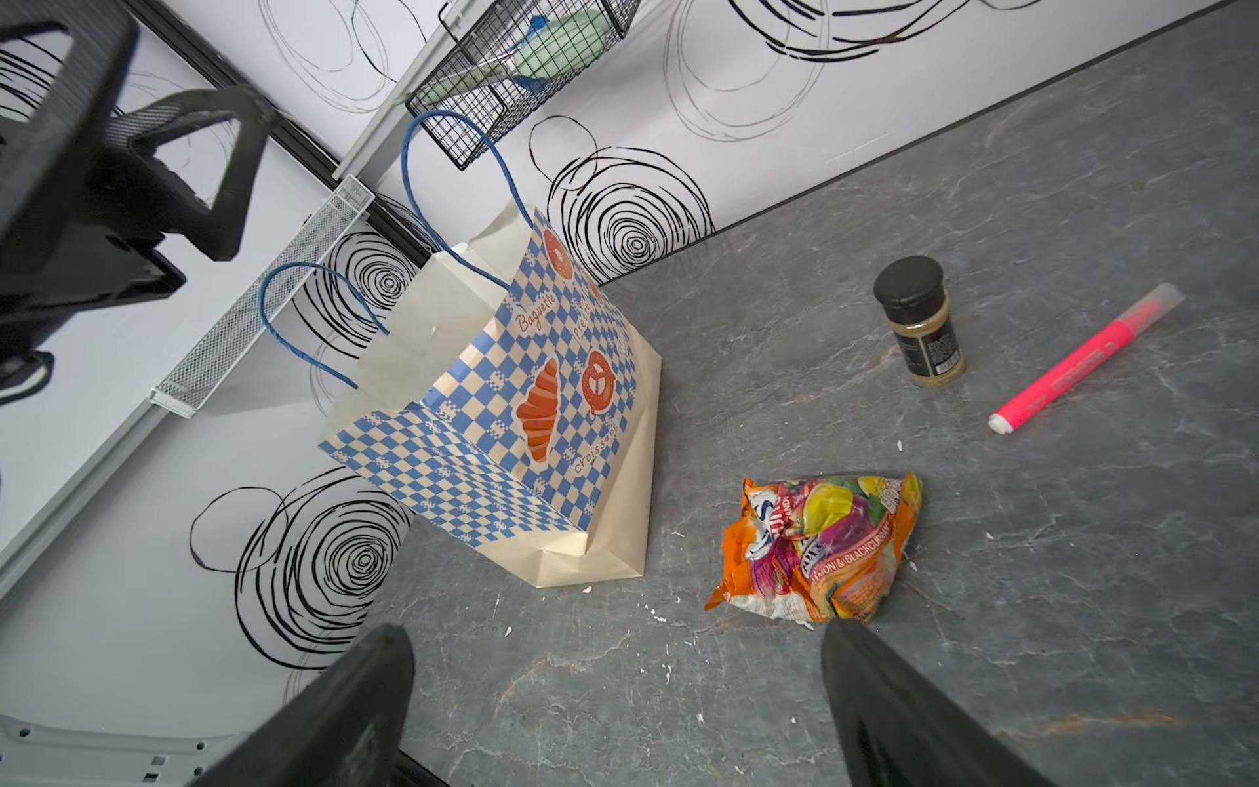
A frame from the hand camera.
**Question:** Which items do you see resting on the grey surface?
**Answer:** I see a checked paper bag, a colourful orange packet, a small jar with a black lid and a pink marker.

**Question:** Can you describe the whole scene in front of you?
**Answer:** I'm looking at a dark grey, marble-look surface with a few everyday items spread across it and some small white crumbs. Behind it are white panels decorated with black and grey scribbled circles. A black wire basket holding a pale green item hangs at the top, and dark gripper parts show at the edges.

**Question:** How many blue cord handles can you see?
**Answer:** I can see two blue cord handles.

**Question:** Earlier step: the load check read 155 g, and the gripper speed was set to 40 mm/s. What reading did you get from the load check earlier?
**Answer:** The load check read 155 g.

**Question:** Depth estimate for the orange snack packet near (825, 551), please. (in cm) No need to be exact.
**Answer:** 29cm

